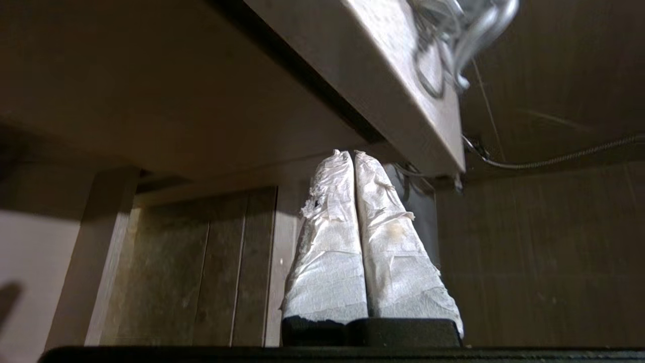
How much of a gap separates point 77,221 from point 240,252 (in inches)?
11.38

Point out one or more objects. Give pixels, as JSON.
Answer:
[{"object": "metal hose", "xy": [554, 161]}]

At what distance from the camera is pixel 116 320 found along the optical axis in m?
0.603

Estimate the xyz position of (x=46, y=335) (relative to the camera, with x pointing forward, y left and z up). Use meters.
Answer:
(0.486, 0.417, -0.231)

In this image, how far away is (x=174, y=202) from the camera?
1.955ft

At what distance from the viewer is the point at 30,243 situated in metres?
0.482

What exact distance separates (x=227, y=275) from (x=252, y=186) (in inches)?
5.53

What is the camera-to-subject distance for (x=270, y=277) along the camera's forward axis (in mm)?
456

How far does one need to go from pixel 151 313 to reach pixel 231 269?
195 mm

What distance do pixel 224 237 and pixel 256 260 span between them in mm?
79

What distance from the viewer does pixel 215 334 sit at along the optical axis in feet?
1.563

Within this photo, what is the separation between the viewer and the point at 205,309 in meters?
0.500

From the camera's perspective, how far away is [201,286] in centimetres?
51.7

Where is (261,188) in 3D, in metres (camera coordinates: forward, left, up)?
(0.508, 0.097, -0.011)

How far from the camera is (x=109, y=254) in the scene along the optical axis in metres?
0.478
